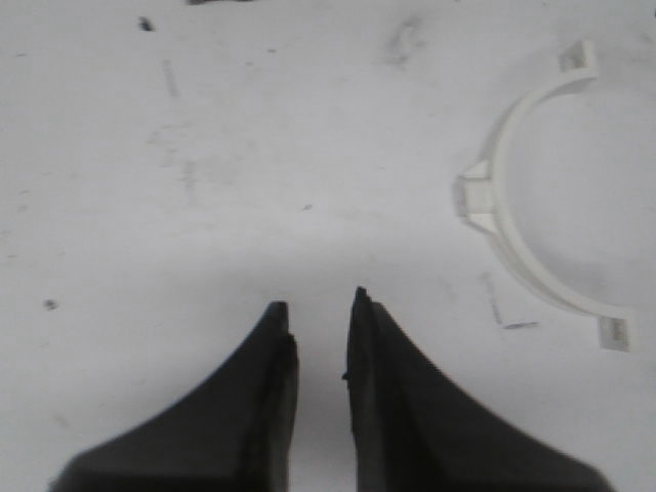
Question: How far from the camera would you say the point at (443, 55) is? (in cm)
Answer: 26.0 centimeters.

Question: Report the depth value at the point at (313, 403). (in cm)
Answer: 23.0 centimeters.

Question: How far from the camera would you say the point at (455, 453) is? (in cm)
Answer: 6.3 centimeters.

